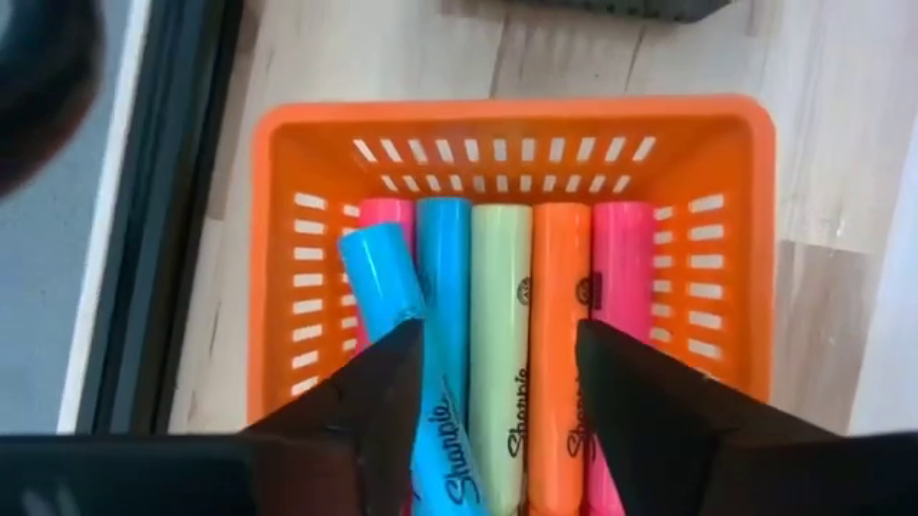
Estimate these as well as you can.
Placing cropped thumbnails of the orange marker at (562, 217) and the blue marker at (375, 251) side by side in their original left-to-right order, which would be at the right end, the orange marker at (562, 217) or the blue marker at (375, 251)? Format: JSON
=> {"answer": "the orange marker"}
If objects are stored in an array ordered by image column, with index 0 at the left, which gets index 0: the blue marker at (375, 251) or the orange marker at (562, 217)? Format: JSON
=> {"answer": "the blue marker"}
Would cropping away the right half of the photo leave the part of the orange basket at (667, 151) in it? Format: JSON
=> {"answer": "no"}
